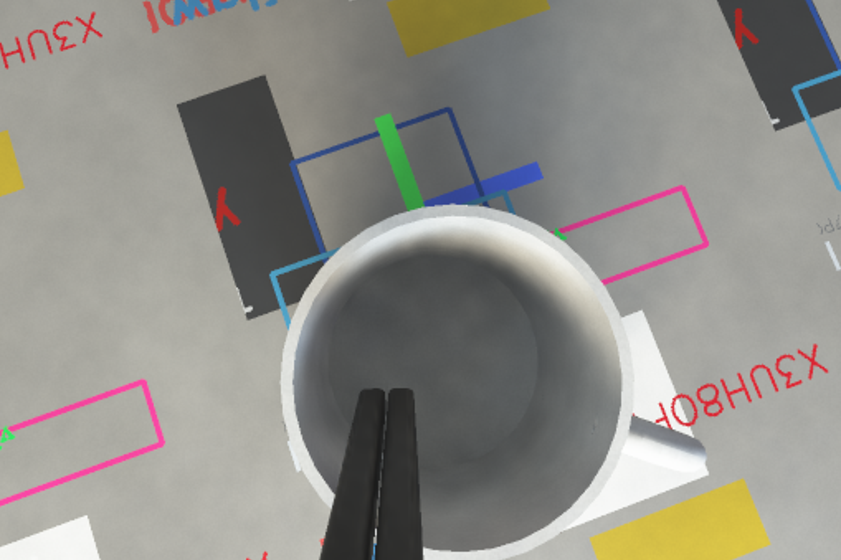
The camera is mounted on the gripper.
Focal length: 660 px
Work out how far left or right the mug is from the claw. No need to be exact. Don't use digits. Right three centimetres
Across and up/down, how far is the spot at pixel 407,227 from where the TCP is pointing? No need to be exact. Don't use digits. Right zero centimetres / up four centimetres
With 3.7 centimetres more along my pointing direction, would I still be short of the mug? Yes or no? Yes
